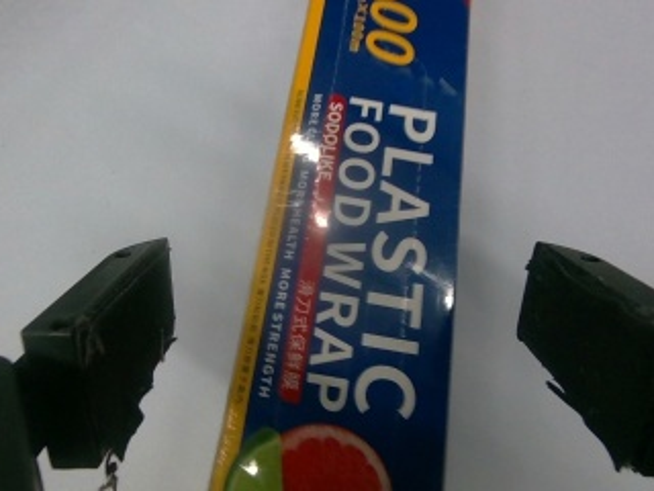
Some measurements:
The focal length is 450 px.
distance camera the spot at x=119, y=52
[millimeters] ~199 mm
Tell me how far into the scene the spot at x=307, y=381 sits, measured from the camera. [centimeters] ~10.8 cm
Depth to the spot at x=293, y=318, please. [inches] ~4.4 in
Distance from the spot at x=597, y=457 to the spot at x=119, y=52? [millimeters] ~253 mm
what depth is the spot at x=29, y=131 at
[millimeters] ~184 mm
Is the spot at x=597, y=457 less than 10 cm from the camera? no
